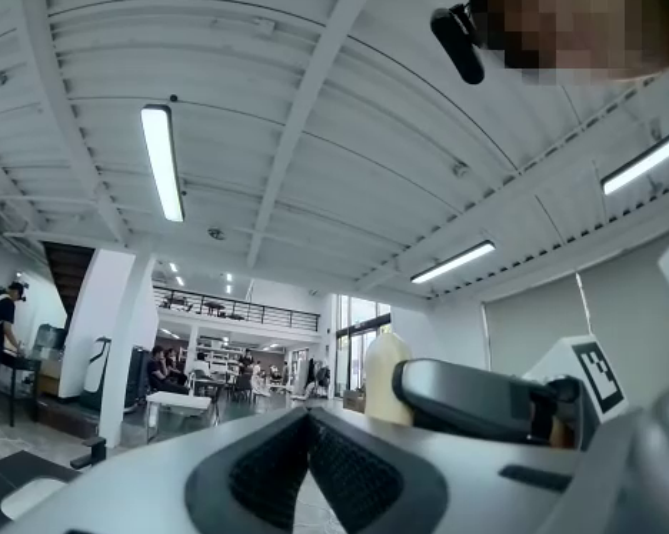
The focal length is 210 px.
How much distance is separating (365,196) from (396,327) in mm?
3786

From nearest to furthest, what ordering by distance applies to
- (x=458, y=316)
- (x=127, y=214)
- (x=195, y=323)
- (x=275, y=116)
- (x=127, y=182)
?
(x=275, y=116)
(x=127, y=182)
(x=127, y=214)
(x=458, y=316)
(x=195, y=323)

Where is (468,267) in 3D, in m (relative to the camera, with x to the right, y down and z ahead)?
(2.148, -0.042, 3.310)

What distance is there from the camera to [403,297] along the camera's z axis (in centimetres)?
426.1

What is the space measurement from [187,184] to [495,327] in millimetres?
4976

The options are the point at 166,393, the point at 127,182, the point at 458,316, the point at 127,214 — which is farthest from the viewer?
the point at 458,316

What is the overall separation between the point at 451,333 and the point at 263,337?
422.0 cm

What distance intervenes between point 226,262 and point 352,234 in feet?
5.87

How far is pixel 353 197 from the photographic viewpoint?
6.945 ft

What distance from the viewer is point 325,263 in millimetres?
3286

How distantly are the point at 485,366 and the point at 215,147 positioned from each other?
4.79 meters

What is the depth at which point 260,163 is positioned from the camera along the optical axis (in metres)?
1.71

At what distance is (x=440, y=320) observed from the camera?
166.68 inches

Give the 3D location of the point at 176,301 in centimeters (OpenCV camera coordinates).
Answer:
(-407.7, 79.8, 464.3)

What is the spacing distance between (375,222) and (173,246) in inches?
105.46

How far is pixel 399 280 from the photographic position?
12.527ft

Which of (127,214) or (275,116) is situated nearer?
(275,116)

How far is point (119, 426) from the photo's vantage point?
1342 millimetres

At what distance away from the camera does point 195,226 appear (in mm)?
2365

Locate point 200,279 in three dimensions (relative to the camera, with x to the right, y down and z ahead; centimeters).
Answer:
(-326.4, 21.5, 469.0)

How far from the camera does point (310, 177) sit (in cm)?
188.3

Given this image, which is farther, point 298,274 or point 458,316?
point 458,316
